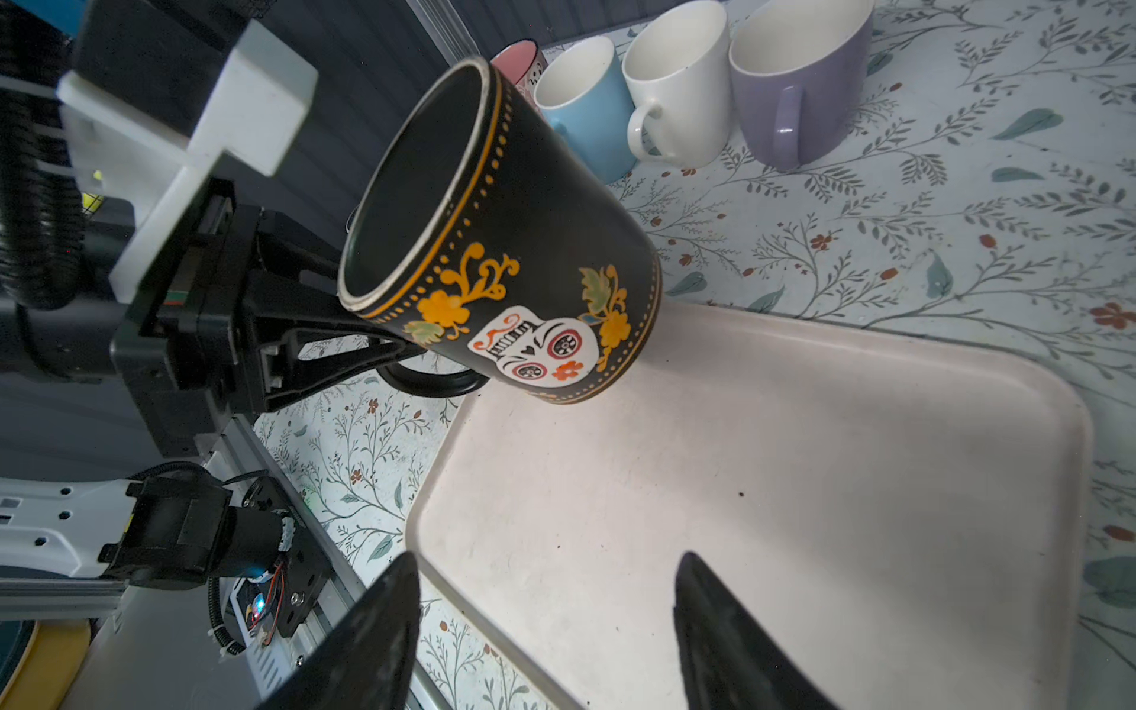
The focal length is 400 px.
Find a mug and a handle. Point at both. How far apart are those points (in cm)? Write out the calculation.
Mug: pixel (499, 262), depth ~ 13.6 cm
Handle: pixel (787, 124), depth ~ 26.9 cm
Offset in the image plane ~ 21.2 cm
Depth offset = 26.9 - 13.6 = 13.3 cm
Total distance = sqrt(offset in the image plane**2 + depth offset**2) = sqrt(21.2**2 + 13.3**2) = 25.0 cm
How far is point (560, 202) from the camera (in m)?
0.14
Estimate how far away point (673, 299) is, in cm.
33.6
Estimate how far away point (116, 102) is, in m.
0.10
